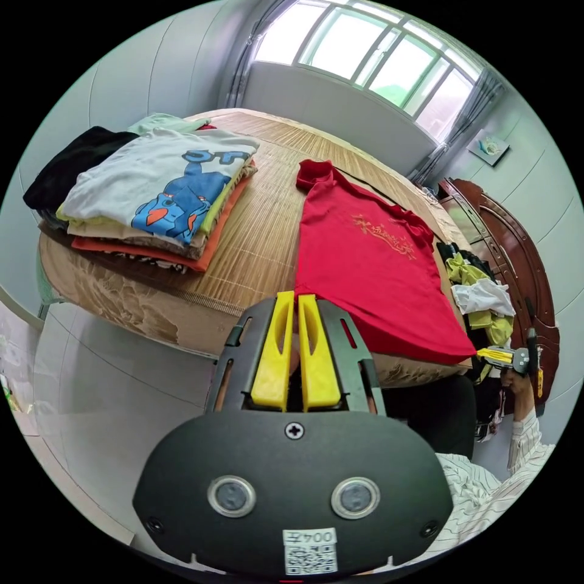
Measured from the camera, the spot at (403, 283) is 43.7 cm away.
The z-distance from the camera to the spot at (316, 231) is 40.1 cm.
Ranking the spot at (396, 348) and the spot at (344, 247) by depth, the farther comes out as the spot at (344, 247).
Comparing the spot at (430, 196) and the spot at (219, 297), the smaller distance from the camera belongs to the spot at (219, 297).
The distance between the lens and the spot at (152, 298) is 23.8 cm.
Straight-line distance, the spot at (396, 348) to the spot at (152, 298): 50.4 cm.
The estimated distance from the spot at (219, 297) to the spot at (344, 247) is 31.5 cm.
